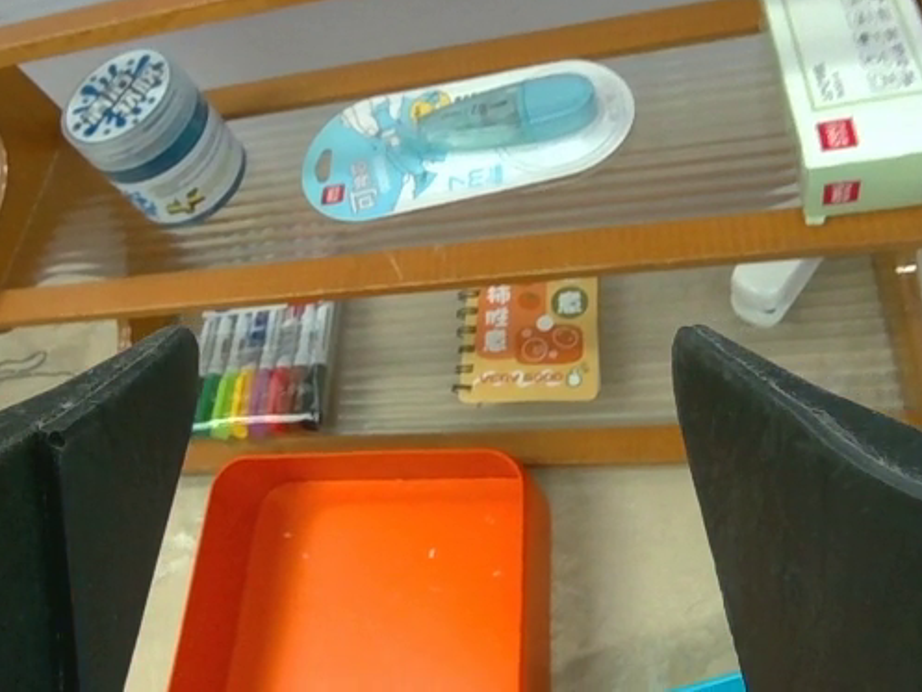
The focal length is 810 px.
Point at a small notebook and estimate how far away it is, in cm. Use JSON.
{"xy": [527, 321], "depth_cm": 48.1}
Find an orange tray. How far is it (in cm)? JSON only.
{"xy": [375, 563], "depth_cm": 46.3}
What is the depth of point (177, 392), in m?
0.14
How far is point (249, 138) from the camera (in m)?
0.45
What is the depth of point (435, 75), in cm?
42.5
